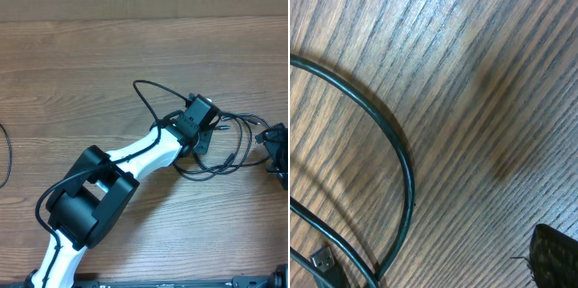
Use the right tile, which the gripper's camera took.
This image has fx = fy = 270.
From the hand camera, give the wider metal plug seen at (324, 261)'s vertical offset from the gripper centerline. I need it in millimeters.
66 millimeters down
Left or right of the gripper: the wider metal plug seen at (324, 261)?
Left
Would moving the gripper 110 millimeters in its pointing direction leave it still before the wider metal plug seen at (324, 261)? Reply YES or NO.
NO
